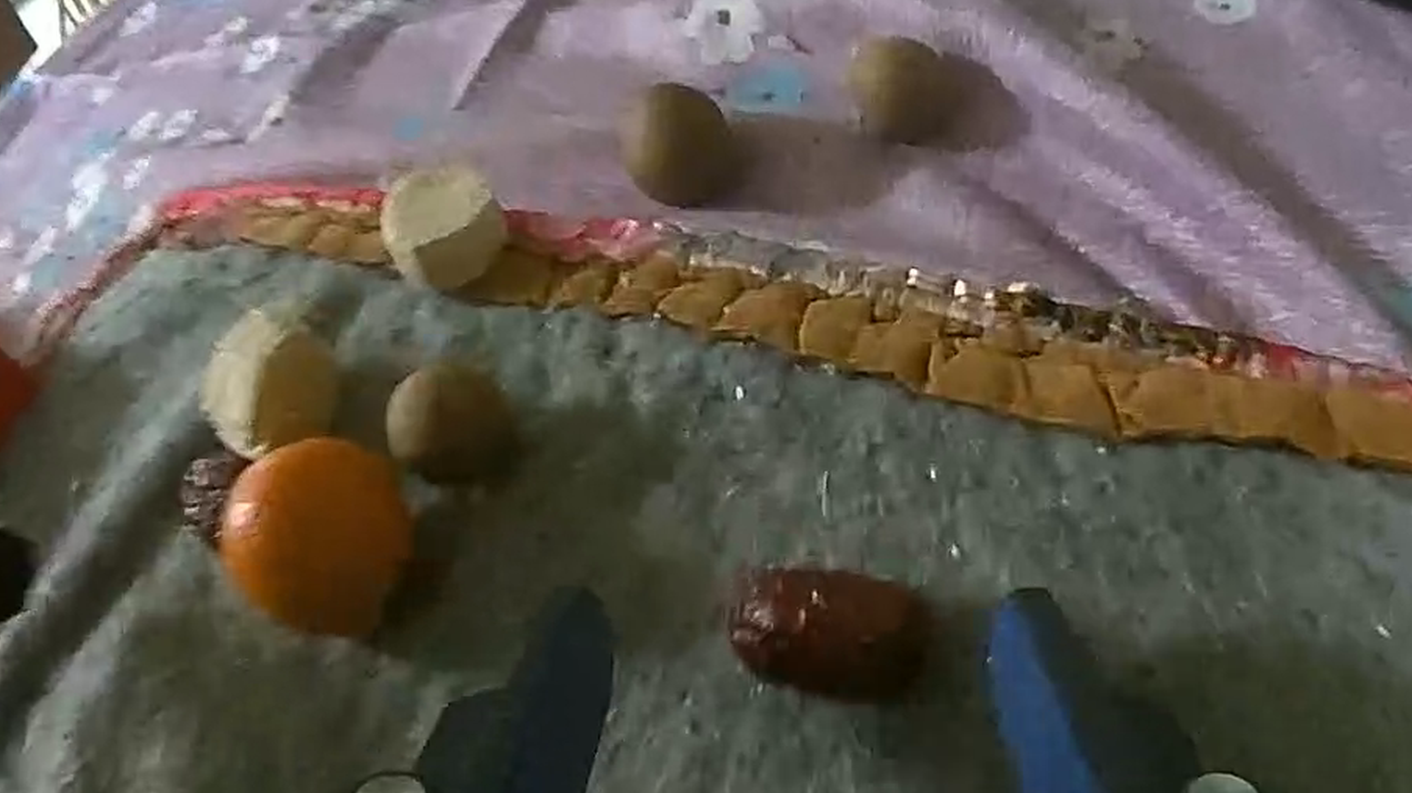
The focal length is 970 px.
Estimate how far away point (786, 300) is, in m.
0.174
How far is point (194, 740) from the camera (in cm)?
14.7
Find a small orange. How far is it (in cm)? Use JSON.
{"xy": [317, 517], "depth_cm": 13.8}
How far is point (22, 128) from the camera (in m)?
0.379
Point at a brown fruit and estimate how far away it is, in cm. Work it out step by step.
Position in the image: (447, 426)
Opposite edges: (451, 362), (451, 483)
Apparent span = 483 − 362 = 121 px
Real span ≈ 2.1 cm
Distance from the camera = focal length × real span ÷ apparent span = 970 × 2.1 ÷ 121 = 16.8 cm
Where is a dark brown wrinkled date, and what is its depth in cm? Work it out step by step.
Position in the image: (812, 629)
Opposite edges: (728, 612), (926, 651)
Apparent span = √((926 − 728)² + (651 − 612)²) = 202 px
Real span ≈ 2.8 cm
Distance from the camera = focal length × real span ÷ apparent span = 970 × 2.8 ÷ 202 = 13.4 cm
